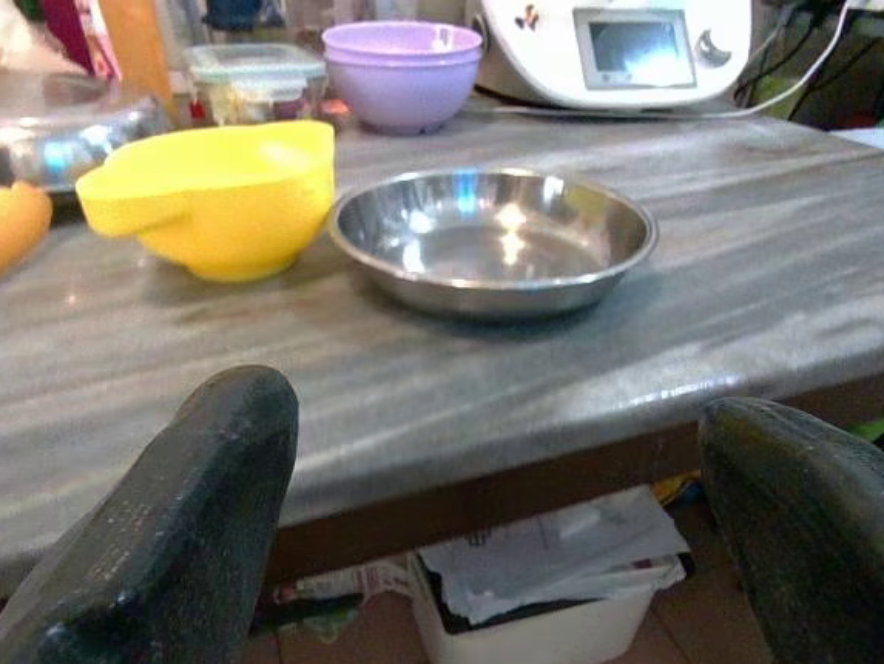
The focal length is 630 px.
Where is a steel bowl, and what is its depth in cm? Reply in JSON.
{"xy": [491, 235], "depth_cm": 35.1}
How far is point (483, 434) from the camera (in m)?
0.224
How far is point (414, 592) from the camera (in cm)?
81.2
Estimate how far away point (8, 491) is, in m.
0.195
